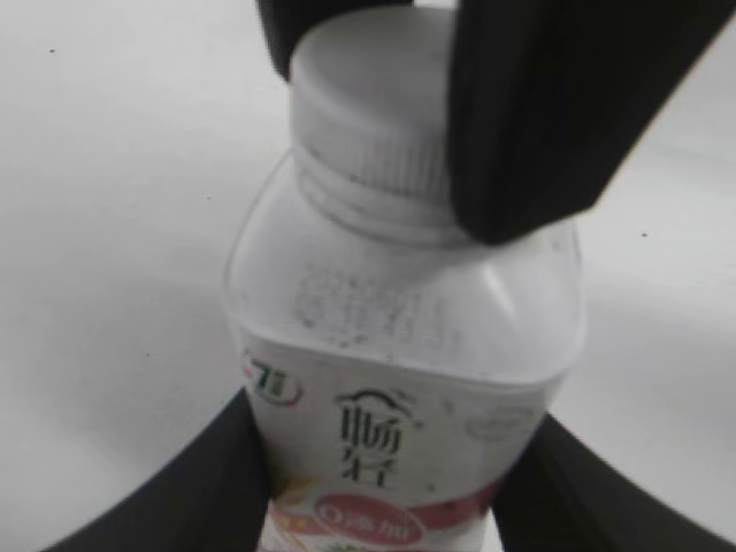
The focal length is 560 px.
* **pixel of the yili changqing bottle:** x=404, y=381
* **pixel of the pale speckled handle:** Pale speckled handle not found
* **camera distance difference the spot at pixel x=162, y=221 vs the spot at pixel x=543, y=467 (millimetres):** 133
